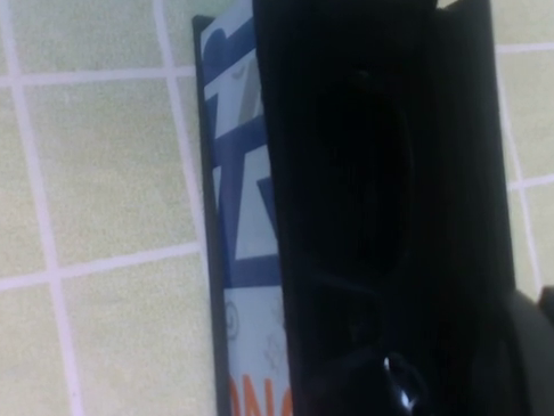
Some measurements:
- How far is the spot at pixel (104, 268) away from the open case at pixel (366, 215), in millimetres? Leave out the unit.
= 69
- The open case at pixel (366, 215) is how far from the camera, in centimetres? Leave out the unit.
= 18
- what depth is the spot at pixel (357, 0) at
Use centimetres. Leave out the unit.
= 16
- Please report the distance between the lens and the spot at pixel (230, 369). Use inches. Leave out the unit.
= 7
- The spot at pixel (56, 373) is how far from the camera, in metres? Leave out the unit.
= 0.17
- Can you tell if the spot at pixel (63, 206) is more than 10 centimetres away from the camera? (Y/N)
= Y
